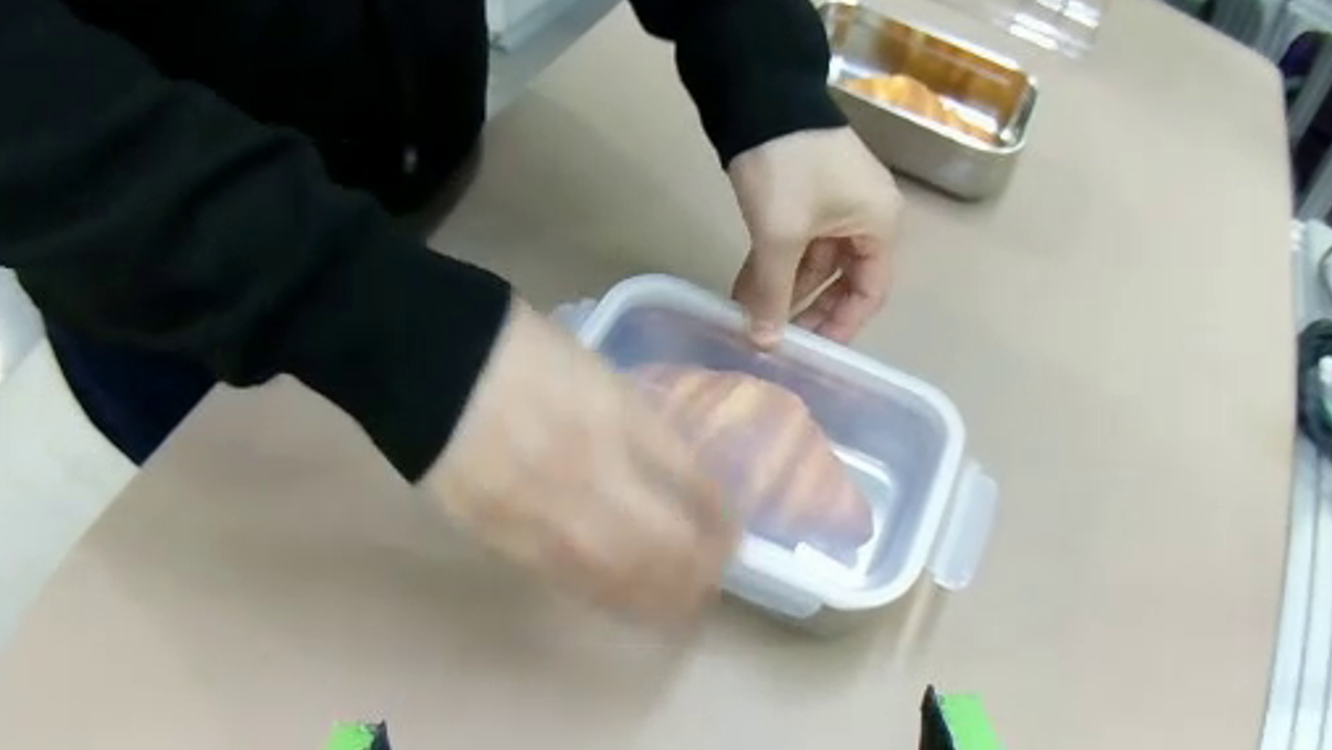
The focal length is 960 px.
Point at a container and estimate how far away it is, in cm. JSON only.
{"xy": [985, 88], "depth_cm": 66.1}
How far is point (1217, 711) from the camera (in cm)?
43.1
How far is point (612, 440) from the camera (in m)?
0.345
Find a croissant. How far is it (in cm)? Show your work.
Pixel: (756, 435)
Opposite edges: (702, 369), (848, 558)
Size in the image = √((848 − 702)² + (558 − 369)²) = 239 px
Actual size ≈ 12.0 cm
Depth = focal length × actual size ÷ size in the image = 960 × 12.0 ÷ 239 = 48.2 cm
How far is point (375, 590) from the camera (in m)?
0.440
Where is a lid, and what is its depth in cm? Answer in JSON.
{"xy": [833, 448], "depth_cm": 46.8}
